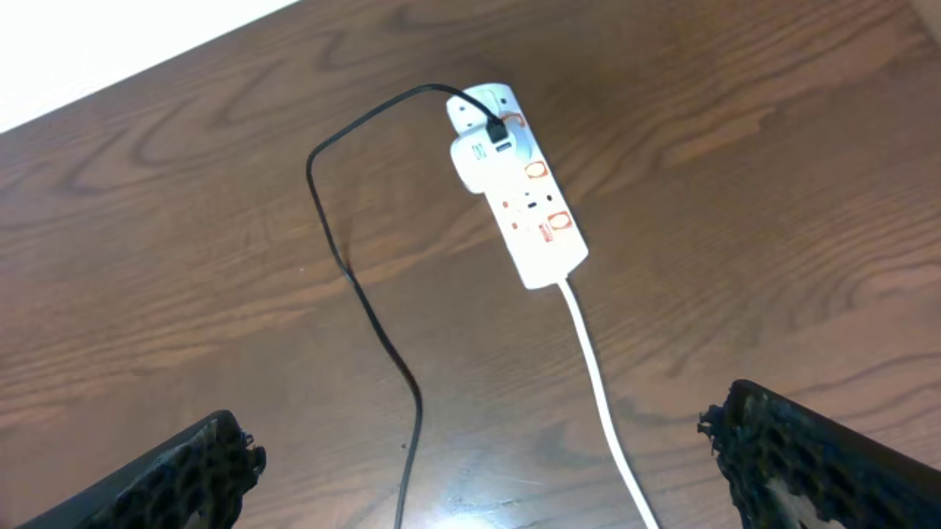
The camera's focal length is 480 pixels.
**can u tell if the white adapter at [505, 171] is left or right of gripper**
right

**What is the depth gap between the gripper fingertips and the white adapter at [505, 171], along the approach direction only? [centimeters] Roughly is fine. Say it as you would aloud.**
thirty-six centimetres

